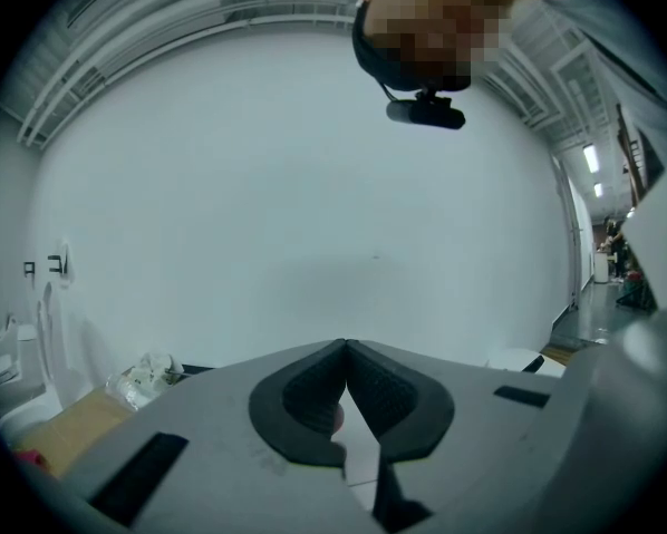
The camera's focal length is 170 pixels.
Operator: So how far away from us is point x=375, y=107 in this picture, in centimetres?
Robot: 51.1cm
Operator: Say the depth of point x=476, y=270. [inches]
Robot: 22.5in
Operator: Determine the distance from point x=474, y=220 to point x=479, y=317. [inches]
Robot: 16.6in
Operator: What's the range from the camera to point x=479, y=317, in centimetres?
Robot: 58.0cm
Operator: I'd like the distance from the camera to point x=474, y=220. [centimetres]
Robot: 56.7cm
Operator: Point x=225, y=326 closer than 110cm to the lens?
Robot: Yes
